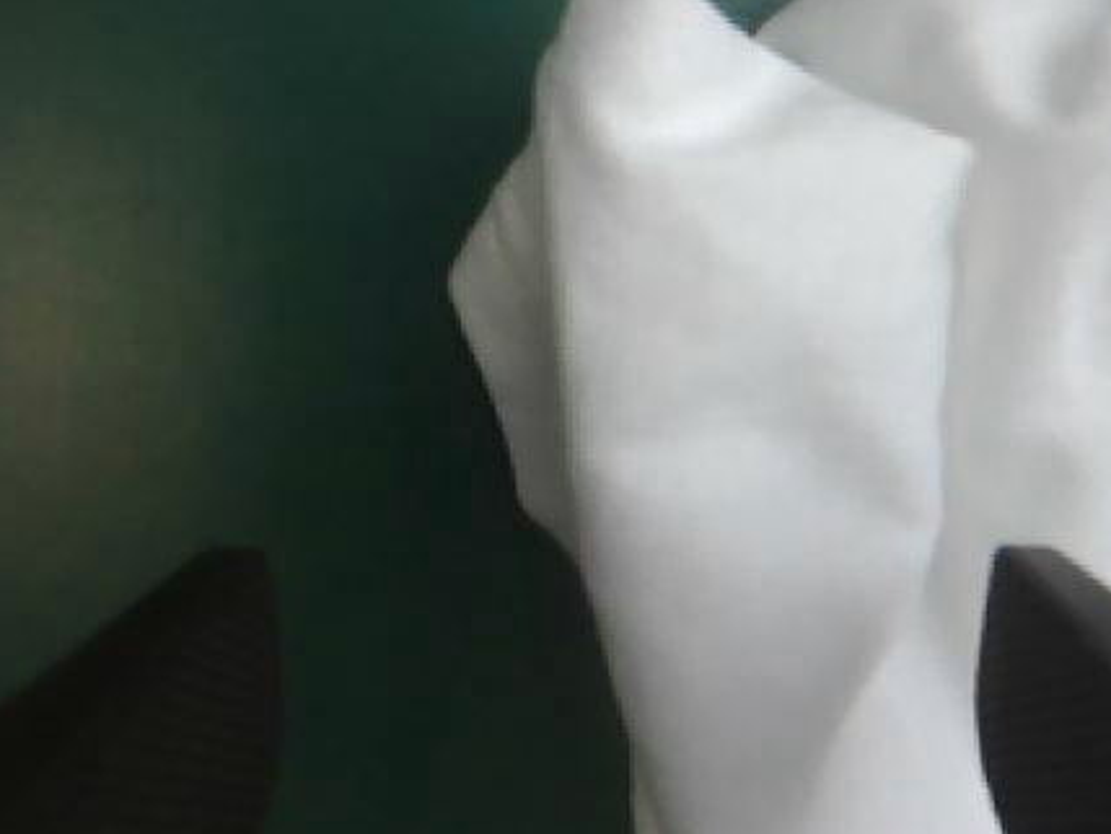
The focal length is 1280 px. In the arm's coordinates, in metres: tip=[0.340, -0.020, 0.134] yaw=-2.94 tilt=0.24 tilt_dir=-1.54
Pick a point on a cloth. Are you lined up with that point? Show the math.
Cloth: at (1047, 242)
Spot straight below the gripper: (621, 488)
Gap right in the picture ≈ 0.053 m
Gap up in the picture ≈ 0.032 m
Picture right, in the arm's axes = (cos(yaw), sin(yaw)) = (cos(-2.94), sin(-2.94)) = (-0.980, -0.200)
Picture up, in the arm's axes = (-sin(yaw), cos(yaw)) = (0.200, -0.980)
Move = gap right × picture right + gap up × picture up = 0.053 × (-0.980, -0.200) + 0.032 × (0.200, -0.980) = (-0.046, -0.042) m
Target = tip + move = (0.340, -0.020) + (-0.046, -0.042) = (0.294, -0.062) m
Distance to move = √((-0.046)² + (-0.042)²) = 0.062 m
Lined up (within 0.02 m)? 0.062 ≥ 0.02, so no
